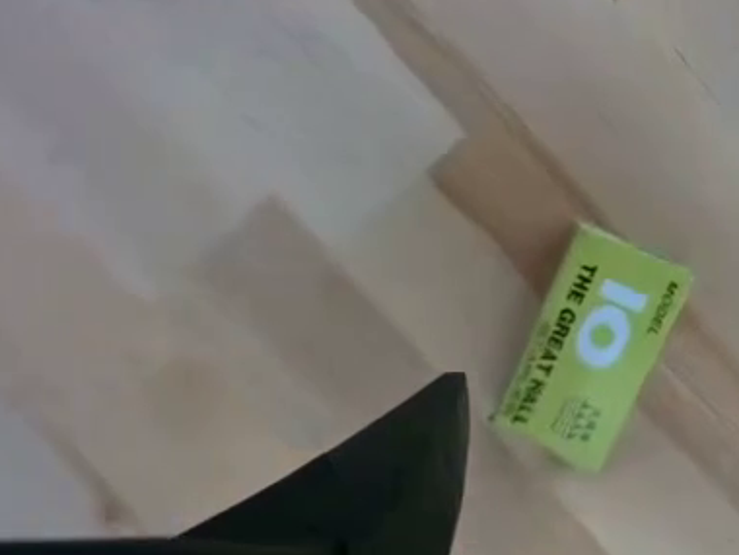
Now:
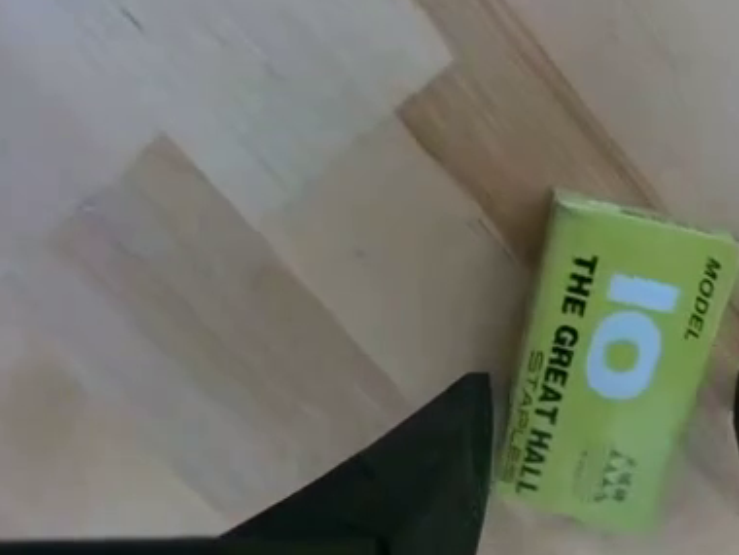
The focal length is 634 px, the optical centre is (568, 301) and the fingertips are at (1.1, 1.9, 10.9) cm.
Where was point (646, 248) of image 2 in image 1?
[630, 264]
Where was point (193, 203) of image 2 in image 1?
[292, 241]
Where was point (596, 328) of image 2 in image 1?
[587, 315]
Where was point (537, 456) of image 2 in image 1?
[532, 398]
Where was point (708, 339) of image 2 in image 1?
[664, 334]
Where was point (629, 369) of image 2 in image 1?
[606, 346]
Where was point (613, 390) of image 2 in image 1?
[593, 359]
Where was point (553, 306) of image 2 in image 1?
[562, 295]
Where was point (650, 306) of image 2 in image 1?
[627, 305]
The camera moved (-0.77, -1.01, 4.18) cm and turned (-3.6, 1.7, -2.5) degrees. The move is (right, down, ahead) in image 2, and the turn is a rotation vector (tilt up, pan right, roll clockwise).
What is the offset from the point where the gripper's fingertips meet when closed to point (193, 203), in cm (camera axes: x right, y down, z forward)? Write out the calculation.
Match in image 1: (292, 241)
Lens distortion: small
Corrected for the turn = (292, 241) rotated by (3.6, -1.7, 2.5) degrees = (271, 187)
Parallax in x = 271 - 193 = 78 px
Pixels from centre = 271 - 568 = -297 px
Depth = (focal length * move right - pixels from centre * move ahead) / parallax = (634 * (-0.77) - (-297) * 4.18) / 78 = (-488.18 - (-1241.46)) / 78 = 753.28 / 78 = 9.7 cm
Right of the camera = (x - centre x) * depth / focal length = (193 - 568) * 9.7 / 634 = -5.7 cm
Down from the camera = (y - centre y) * depth / focal length = (203 - 301) * 9.7 / 634 = -1.5 cm
From the fingertips = (right, down, depth) - fingertips = (-5.7, -1.5, 9.7) - (1.1, 1.9, 10.9) = (-6.8, -3.4, -1.2) cm
If I closed now, would that point be between the fingertips? no
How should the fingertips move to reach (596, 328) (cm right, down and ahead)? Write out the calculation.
Match in image 1: (587, 315)
Lens distortion: small
Corrected for the turn = (587, 315) rotated by (3.6, -1.7, 2.5) degrees = (568, 276)
Parallax in y = 276 - 328 = -52 px
Pixels from centre = 276 - 301 = -25 px
Depth = (focal length * move down - pixels from centre * move ahead) / parallax = (634 * (-1.01) - (-25) * 4.18) / (-52) = (-640.34 - (-104.5)) / (-52) = -535.84 / (-52) = 10.3 cm
Right of the camera = (x - centre x) * depth / focal length = (596 - 568) * 10.3 / 634 = 0.5 cm
Down from the camera = (y - centre y) * depth / focal length = (328 - 301) * 10.3 / 634 = 0.4 cm
From the fingertips = (right, down, depth) - fingertips = (0.5, 0.4, 10.3) - (1.1, 1.9, 10.9) = (-0.6, -1.5, -0.6) cm
If I closed now, would that point be between the fingertips? maybe
